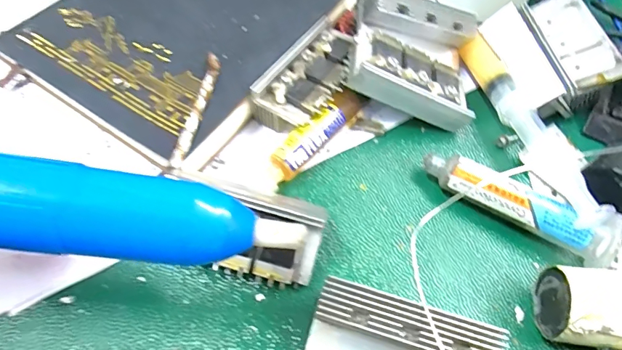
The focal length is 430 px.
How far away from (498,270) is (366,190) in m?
0.07

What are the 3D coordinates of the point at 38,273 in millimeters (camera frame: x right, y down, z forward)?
(-115, 42, 181)

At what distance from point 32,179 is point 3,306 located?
9.3 centimetres

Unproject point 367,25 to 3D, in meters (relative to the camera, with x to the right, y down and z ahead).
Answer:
(0.030, -0.080, 0.227)

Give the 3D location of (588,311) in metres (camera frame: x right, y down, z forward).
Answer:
(0.105, 0.052, 0.161)

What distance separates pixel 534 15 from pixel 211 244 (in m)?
0.25

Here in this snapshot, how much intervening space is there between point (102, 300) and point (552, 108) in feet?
0.80

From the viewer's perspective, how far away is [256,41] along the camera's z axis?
241mm

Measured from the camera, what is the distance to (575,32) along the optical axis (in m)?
0.25

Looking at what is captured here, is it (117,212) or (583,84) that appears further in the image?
(583,84)

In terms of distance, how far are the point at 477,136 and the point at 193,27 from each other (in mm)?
174

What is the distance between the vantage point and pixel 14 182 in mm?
116

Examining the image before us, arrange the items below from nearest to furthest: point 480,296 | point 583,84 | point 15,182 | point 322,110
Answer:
point 15,182 < point 480,296 < point 322,110 < point 583,84

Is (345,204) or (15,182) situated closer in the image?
(15,182)

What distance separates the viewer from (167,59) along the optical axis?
0.766 ft

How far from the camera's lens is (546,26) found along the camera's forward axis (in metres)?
0.26

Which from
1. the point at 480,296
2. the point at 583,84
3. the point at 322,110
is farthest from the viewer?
the point at 583,84

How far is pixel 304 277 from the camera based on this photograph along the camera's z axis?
184 mm

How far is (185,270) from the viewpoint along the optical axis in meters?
0.19

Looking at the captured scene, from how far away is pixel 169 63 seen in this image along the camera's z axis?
232mm

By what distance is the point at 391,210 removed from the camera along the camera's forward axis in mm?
211

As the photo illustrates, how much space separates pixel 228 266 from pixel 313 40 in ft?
0.43
